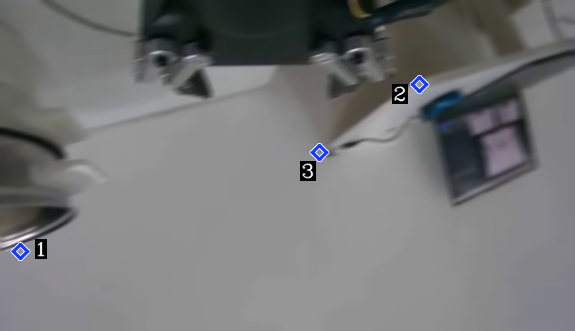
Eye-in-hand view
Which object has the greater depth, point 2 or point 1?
point 1

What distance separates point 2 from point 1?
77.1 centimeters

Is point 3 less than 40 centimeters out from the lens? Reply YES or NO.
NO

